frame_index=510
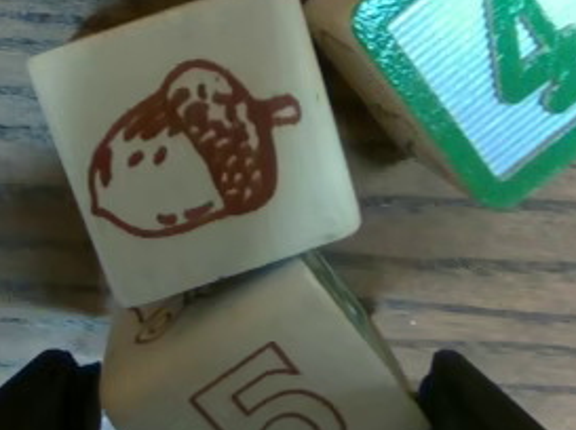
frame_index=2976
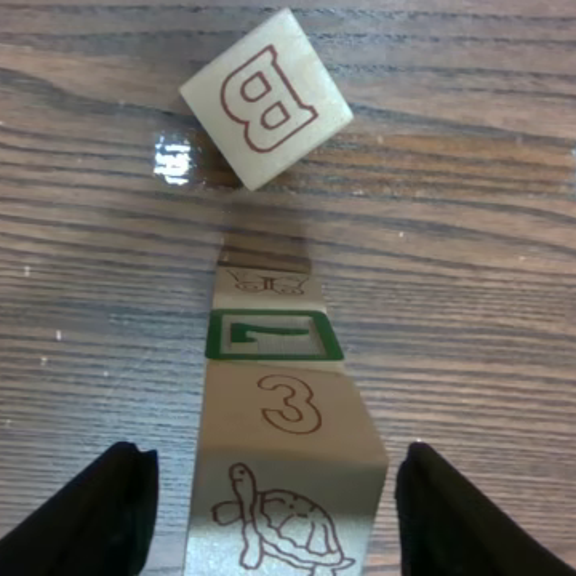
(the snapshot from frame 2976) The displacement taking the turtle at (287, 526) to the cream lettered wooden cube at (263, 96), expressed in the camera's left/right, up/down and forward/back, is 0 cm to the left, 8 cm up and 3 cm forward.
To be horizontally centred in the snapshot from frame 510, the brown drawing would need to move right.
